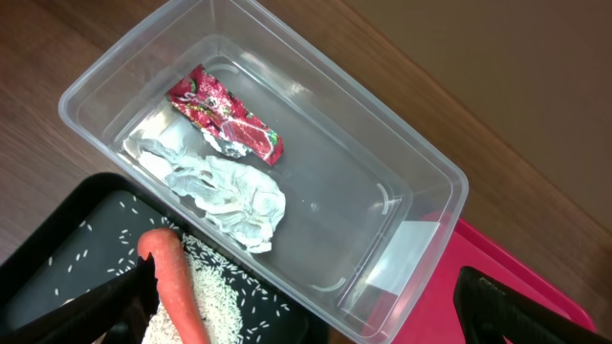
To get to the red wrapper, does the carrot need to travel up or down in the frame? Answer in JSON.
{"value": "up"}
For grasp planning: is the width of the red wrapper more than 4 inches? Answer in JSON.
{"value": false}
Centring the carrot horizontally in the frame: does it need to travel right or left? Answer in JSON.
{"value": "right"}
